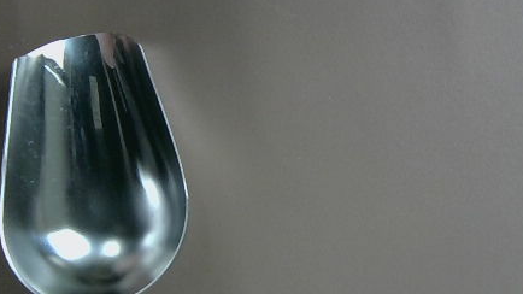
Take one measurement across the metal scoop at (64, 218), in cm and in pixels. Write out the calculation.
True size ≈ 9.4 cm
Endpoints: (0, 215), (185, 224)
Apparent size = √((185 − 0)² + (224 − 215)²) = 185 px
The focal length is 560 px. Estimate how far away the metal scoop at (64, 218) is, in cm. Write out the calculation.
Depth = focal length × true size ÷ apparent size = 560 × 9.4 ÷ 185 = 28.5 cm
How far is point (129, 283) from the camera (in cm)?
29.4
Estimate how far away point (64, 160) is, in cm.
30.1
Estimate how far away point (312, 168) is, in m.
0.330
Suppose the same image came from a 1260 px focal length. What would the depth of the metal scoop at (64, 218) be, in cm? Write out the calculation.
Depth = focal length × true size ÷ apparent size = 1260 × 9.4 ÷ 185 = 64.0 cm
